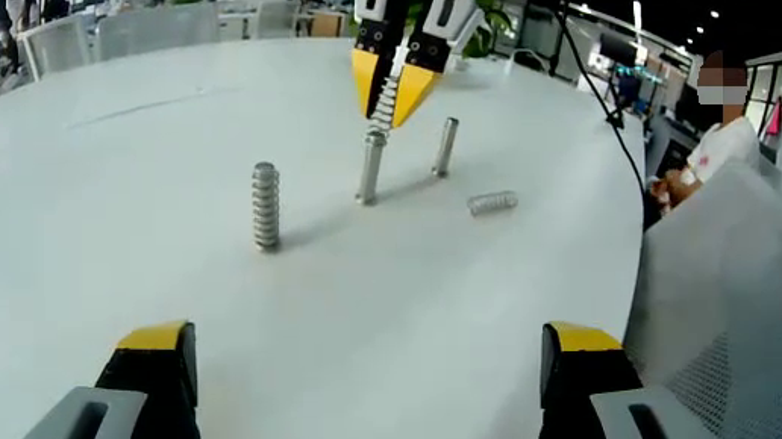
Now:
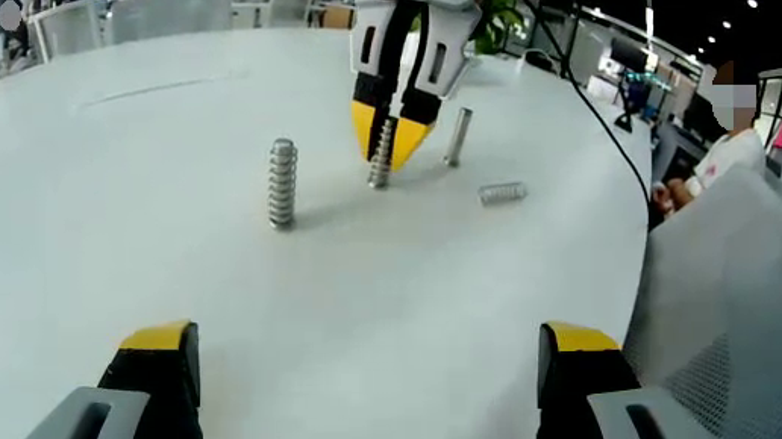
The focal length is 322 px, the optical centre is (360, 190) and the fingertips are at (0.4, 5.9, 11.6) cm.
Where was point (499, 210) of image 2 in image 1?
[491, 219]
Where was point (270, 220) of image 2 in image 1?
[256, 243]
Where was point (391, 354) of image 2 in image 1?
[386, 370]
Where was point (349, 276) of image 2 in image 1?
[338, 295]
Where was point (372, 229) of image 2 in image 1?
[362, 244]
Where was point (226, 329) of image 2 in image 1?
[220, 347]
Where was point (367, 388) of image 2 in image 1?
[363, 403]
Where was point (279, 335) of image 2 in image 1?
[272, 353]
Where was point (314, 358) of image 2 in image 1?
[308, 375]
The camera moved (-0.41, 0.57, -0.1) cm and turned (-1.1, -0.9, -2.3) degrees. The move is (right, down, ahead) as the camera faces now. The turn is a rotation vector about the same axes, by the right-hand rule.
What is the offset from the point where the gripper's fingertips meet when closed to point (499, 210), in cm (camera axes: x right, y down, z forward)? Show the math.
Same point in image 1: (491, 219)
Lens distortion: small
Corrected for the turn = (491, 219) rotated by (1.1, 0.9, 2.3) degrees = (496, 218)
Shift in y = 218 - 210 = 8 px, too small to triangulate
Depth: about 25.9 cm
Right of the camera: about 12.0 cm
Down from the camera: about 1.7 cm
Offset = (right, down, depth) - fingertips = (12.0, 1.7, 25.9) - (0.4, 5.9, 11.6) = (11.6, -4.2, 14.3) cm
Between the fingers? no
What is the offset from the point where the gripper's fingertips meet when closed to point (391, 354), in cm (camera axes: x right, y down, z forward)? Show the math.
Same point in image 1: (386, 370)
Lens distortion: too large to triangulate
Depth: about 13.9 cm
Right of the camera: about 1.5 cm
Down from the camera: about 7.9 cm
Offset = (right, down, depth) - fingertips = (1.5, 7.9, 13.9) - (0.4, 5.9, 11.6) = (1.1, 2.0, 2.3) cm
Between the fingers? no
